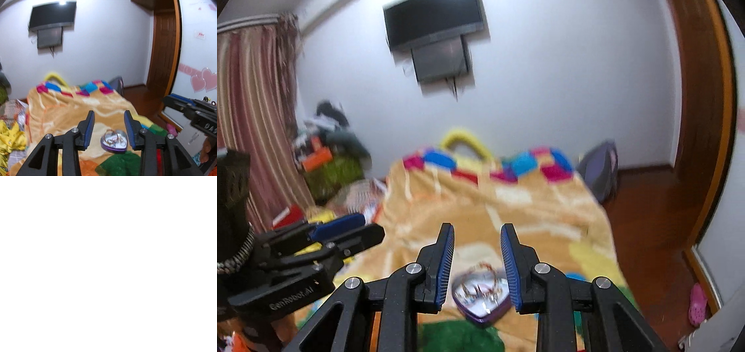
> I'd like to know the distance between the purple heart-shaped tin seen at [113, 143] and the bed blanket seen at [73, 107].
Roughly 30.8 cm
> What distance is the bed blanket seen at [73, 107] from the camera at?
Roughly 48.8 cm
> which is deeper the purple heart-shaped tin seen at [113, 143] or the point at [72, 72]
The point at [72, 72]
> Which would the camera see as farther away: the point at [164, 54] or the point at [134, 115]?
The point at [164, 54]
> I'm trying to tell which is farther from the camera, the point at [99, 161] or the point at [169, 155].
The point at [99, 161]
> How far is the point at [182, 127] from me, looking through this camera?
Roughly 89.5 cm
> the depth at the point at [139, 160]?
Roughly 22.6 cm
> distance from the point at [99, 161] to the point at [134, 115]?
Roughly 31.1 cm
